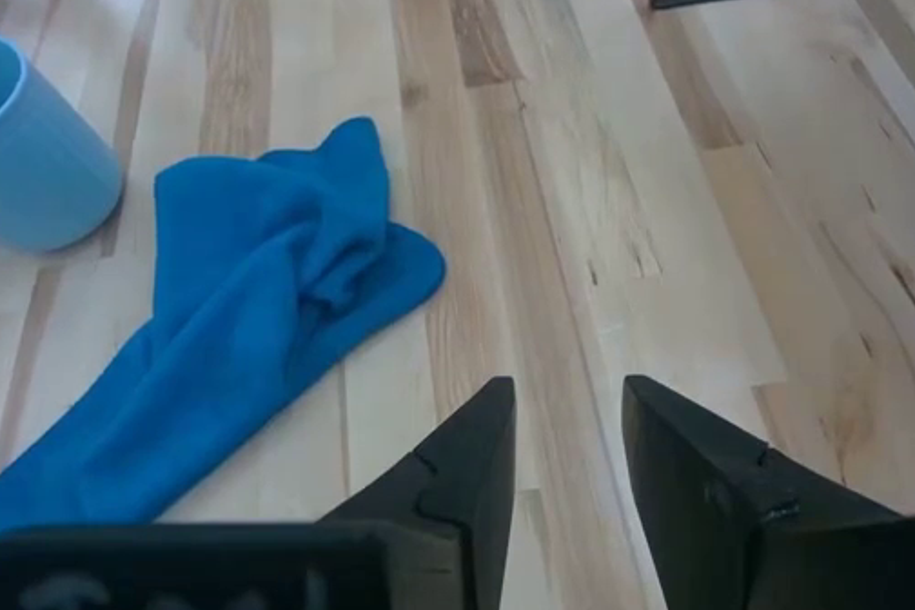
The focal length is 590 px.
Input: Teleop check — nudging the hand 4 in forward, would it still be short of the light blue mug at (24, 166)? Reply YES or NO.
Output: YES
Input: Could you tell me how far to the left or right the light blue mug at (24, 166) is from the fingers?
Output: 0.26 m to the left
